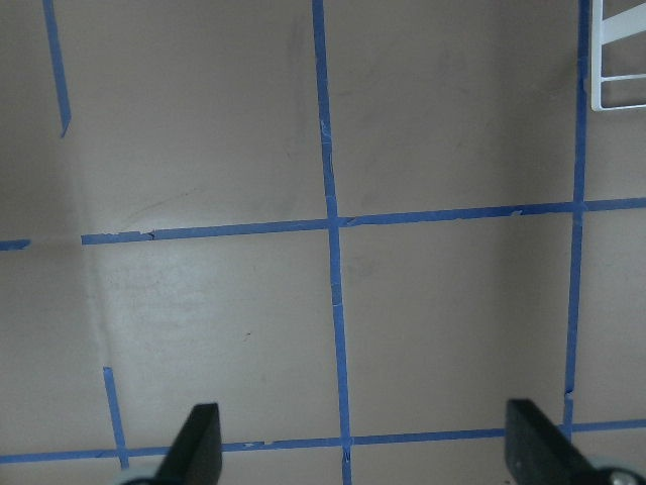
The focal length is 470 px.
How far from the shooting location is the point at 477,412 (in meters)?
0.502

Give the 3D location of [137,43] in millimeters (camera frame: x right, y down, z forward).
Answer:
(-171, -182, 429)

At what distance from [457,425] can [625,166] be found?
1.023 ft

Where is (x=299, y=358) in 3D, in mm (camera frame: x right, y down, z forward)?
(-27, 121, 491)

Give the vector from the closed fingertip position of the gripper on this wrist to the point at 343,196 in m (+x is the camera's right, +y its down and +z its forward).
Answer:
(0.006, -0.102, 0.295)

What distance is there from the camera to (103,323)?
48.5 centimetres

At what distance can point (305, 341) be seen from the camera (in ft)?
1.598

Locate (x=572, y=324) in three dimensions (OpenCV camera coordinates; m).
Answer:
(0.254, 0.084, 0.480)

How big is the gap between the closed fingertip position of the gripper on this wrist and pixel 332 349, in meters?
0.333

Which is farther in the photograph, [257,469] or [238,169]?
[257,469]

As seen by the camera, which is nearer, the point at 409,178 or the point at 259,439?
the point at 409,178

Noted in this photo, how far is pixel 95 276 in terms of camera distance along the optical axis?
0.475 meters

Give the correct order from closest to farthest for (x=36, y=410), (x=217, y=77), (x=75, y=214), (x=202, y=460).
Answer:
(x=202, y=460), (x=217, y=77), (x=75, y=214), (x=36, y=410)

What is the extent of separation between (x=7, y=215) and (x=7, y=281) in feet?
0.224

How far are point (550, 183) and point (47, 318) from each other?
0.523 m

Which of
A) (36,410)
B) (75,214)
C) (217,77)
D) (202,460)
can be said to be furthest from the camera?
(36,410)

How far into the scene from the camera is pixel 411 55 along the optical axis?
42.8 cm

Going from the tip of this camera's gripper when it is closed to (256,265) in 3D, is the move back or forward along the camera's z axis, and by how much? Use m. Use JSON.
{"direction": "forward", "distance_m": 0.311}

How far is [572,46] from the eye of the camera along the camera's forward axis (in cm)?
42.5

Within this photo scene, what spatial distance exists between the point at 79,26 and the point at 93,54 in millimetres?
26

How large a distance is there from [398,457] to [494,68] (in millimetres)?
411

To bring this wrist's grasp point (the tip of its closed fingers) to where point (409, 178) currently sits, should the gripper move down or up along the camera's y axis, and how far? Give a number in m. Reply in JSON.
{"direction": "up", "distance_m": 0.119}

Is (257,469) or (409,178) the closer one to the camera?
(409,178)

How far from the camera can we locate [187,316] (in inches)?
19.01

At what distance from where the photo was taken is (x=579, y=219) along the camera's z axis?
1.502 ft

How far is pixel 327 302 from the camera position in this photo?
1.569 feet

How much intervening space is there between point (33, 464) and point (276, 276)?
1.158 feet
